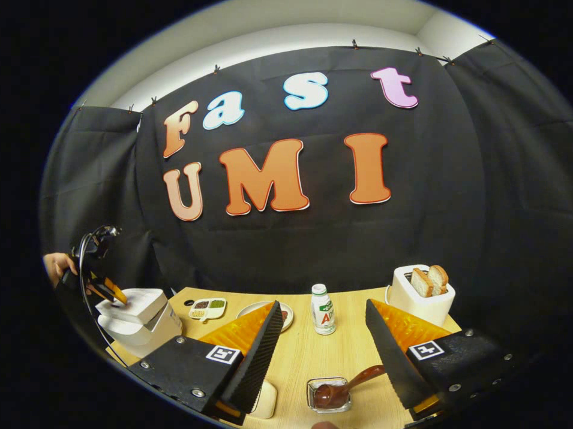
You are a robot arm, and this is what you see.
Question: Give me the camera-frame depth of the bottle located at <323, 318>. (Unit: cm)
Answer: approximately 43.7 centimeters

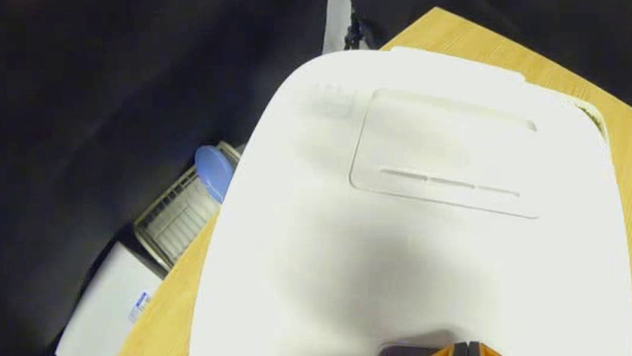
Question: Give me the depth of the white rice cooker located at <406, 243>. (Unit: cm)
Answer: approximately 18.2 centimeters

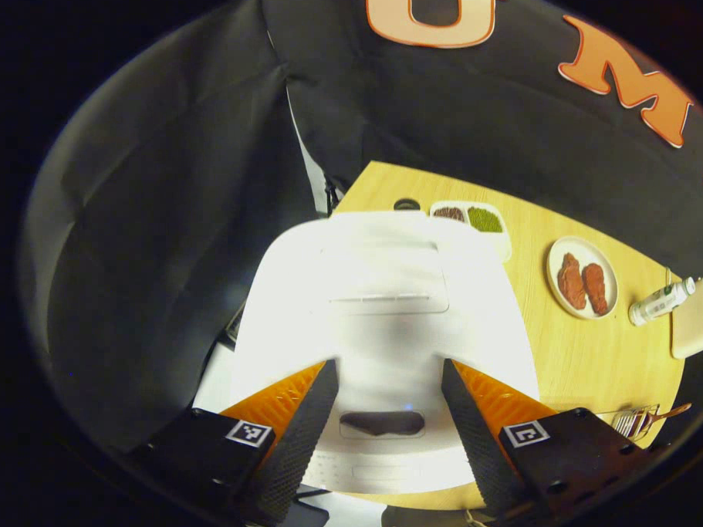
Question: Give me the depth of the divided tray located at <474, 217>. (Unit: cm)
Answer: approximately 42.8 centimeters

